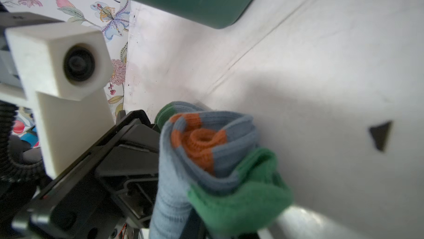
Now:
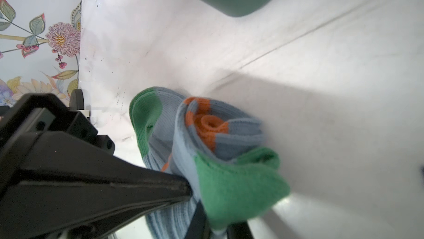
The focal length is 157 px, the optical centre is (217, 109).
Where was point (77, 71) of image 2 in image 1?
[122, 96]
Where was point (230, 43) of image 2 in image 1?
[221, 50]
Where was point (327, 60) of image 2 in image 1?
[287, 48]
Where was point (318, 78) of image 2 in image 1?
[283, 65]
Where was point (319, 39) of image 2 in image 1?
[280, 33]
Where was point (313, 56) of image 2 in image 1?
[277, 47]
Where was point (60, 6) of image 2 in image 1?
[113, 47]
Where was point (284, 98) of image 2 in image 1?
[260, 88]
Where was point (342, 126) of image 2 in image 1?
[304, 103]
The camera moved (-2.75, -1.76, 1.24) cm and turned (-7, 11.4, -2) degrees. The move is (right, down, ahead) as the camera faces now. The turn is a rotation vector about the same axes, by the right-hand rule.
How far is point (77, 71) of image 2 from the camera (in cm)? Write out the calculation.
Match in image 1: (122, 96)
Lens distortion: small
Corrected for the turn = (122, 96) rotated by (7, -11.4, 2) degrees = (71, 68)
Parallax in x = 71 − 77 = -6 px, too small to triangulate
Estimated depth ≈ 52.3 cm
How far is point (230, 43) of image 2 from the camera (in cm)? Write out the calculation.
Match in image 1: (221, 50)
Lens distortion: small, but non-square pixels can throw off triangulation
Estimated depth ≈ 10.3 cm
